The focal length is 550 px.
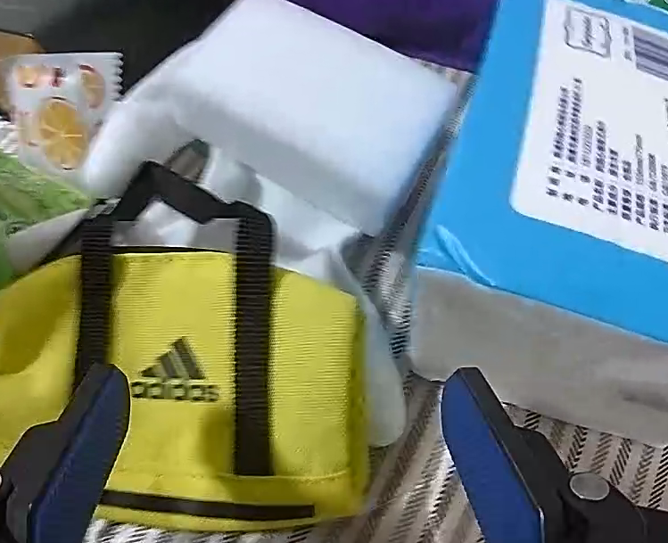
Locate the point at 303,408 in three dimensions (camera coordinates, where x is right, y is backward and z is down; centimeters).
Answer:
(-0.7, -13.1, 3.4)

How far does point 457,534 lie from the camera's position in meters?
0.138

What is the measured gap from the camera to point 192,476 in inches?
5.13

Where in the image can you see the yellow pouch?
[177, 366]

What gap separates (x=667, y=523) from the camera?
7.2cm

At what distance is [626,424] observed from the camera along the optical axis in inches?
5.42

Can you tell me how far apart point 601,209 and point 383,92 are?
0.074m

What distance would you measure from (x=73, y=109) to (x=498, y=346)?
0.536 ft

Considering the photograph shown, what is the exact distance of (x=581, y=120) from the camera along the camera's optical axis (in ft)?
0.445

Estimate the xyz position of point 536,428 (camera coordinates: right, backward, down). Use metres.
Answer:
(0.060, -0.151, 0.047)

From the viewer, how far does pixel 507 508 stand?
0.081 m

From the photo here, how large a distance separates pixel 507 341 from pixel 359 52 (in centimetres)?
9.8

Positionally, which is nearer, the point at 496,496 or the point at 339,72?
the point at 496,496

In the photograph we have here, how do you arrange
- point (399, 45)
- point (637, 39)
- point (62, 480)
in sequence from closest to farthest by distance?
point (62, 480) → point (637, 39) → point (399, 45)

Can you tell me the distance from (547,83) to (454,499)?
4.77 inches

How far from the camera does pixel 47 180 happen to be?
0.583ft

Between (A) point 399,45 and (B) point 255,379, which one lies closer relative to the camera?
(B) point 255,379

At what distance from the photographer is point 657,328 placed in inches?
4.07
